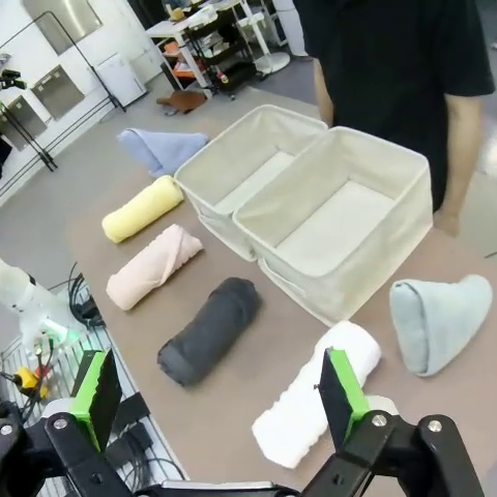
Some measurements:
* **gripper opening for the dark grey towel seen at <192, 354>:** 7.7 cm
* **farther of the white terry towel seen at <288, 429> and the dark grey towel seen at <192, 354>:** the dark grey towel
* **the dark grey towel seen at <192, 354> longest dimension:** 20.9 cm
